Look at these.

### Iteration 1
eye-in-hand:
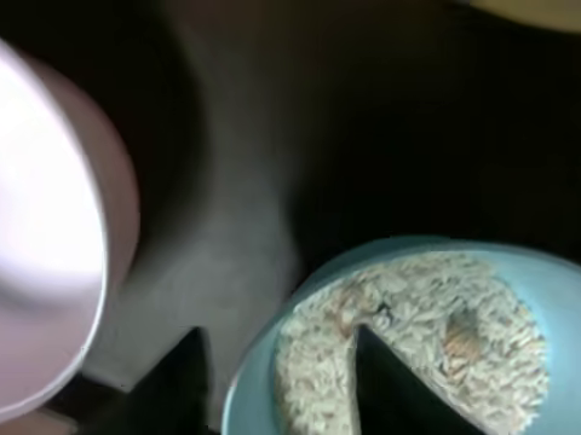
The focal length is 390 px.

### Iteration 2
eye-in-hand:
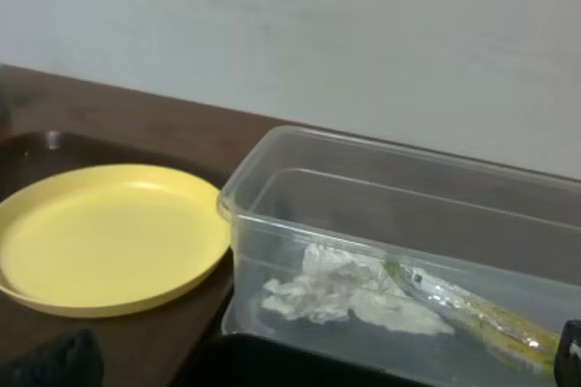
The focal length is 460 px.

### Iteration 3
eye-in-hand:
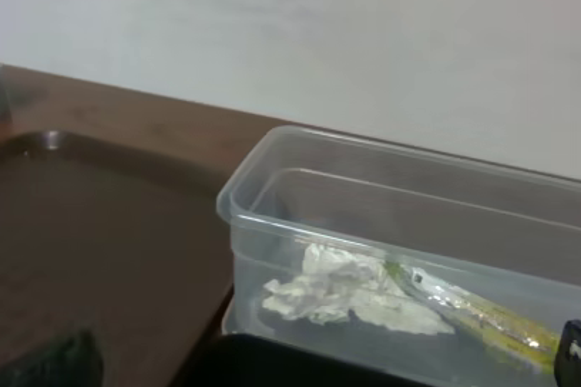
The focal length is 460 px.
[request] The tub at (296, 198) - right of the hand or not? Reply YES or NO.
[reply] NO
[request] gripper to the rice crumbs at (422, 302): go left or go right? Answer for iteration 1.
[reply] right
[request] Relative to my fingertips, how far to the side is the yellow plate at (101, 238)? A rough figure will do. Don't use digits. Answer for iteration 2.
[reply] left: one hundred seventy-four millimetres
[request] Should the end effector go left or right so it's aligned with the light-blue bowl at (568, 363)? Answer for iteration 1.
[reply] right
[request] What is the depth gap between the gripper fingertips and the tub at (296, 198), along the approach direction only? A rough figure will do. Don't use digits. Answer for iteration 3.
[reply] two hundred fifty-three millimetres
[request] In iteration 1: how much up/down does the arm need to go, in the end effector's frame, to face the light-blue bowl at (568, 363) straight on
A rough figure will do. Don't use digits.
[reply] down: eighteen millimetres
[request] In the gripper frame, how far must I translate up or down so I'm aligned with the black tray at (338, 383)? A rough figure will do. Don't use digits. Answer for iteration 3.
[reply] down: one hundred twenty-seven millimetres
